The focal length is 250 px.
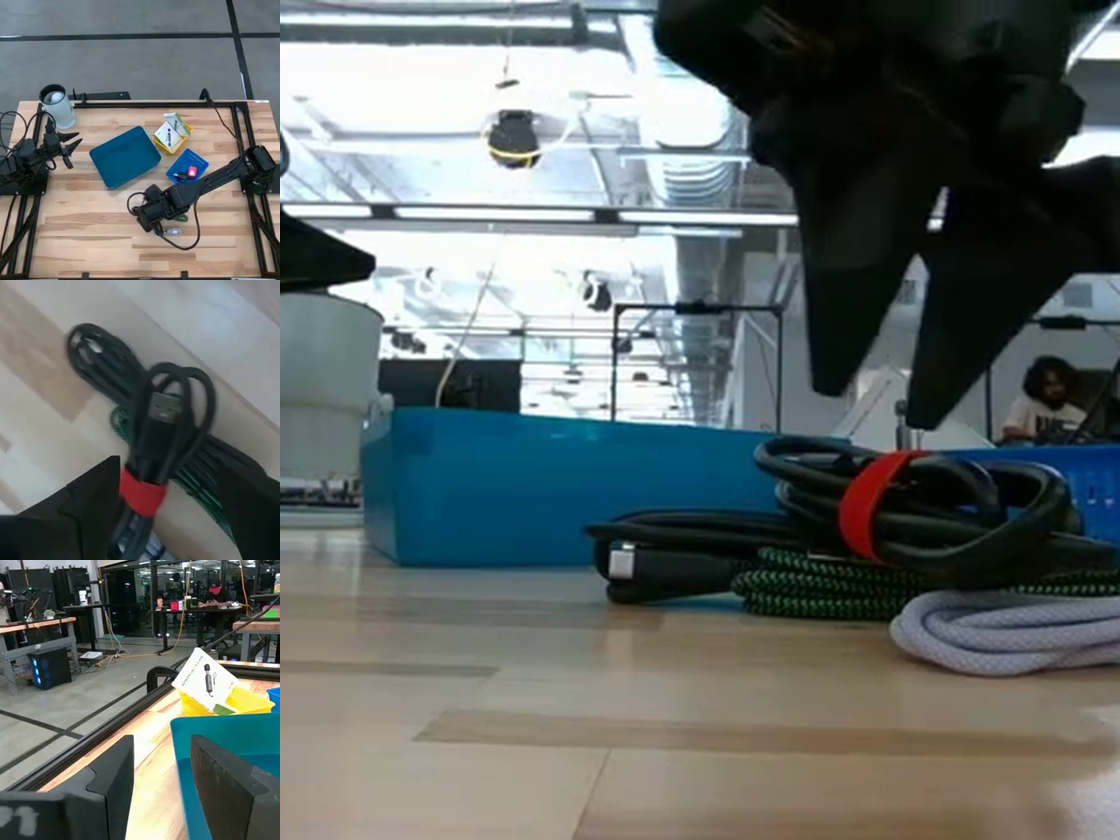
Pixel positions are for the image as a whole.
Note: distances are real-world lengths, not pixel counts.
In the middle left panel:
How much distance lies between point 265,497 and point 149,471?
2.55 inches

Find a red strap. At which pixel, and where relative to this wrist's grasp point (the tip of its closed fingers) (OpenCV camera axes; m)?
[143,493], offset (-0.011, 0.018, 0.019)

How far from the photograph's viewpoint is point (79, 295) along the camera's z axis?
16.7 cm

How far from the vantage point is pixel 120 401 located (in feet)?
0.489

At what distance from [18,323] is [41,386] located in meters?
0.046

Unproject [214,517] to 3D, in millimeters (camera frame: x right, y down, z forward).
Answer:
(47, 61, 156)

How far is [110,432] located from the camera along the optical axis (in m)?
0.174

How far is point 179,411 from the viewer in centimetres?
11.9

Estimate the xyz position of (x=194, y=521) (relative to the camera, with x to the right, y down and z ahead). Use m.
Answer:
(0.038, 0.070, 0.171)

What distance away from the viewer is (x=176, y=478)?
0.159 metres

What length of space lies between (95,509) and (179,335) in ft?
0.405

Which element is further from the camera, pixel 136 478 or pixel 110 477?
pixel 136 478

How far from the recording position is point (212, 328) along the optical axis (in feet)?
0.508

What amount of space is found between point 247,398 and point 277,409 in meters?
0.019

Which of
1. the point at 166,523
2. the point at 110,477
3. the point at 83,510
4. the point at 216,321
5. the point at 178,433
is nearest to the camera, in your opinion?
the point at 83,510

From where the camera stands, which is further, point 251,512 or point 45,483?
point 45,483

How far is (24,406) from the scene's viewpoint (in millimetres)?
184

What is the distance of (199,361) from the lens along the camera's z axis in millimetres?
158
